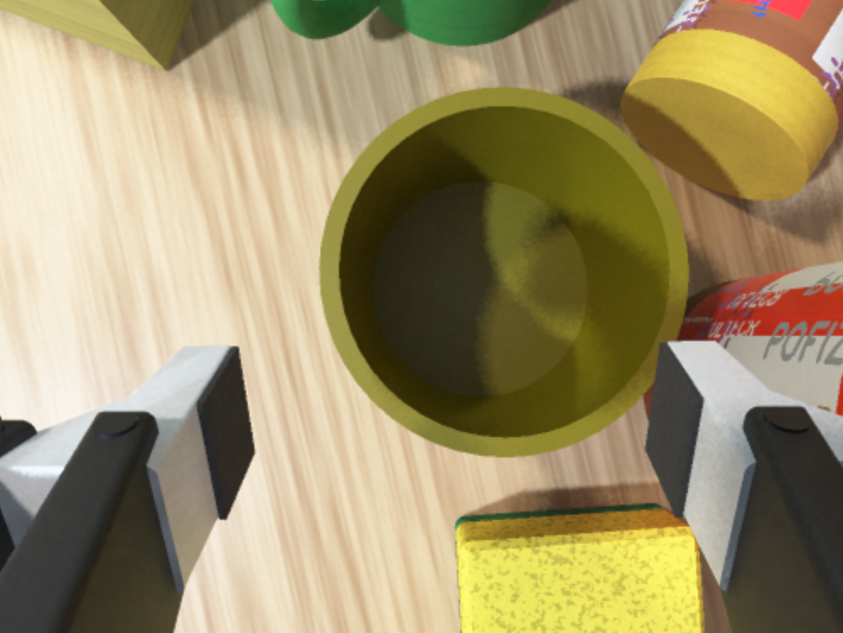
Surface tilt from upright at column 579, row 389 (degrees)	4
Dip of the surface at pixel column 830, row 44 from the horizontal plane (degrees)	14
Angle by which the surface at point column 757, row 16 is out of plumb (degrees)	64
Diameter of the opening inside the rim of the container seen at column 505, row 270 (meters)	0.075
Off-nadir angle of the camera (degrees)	2
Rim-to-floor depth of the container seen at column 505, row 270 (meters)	0.057
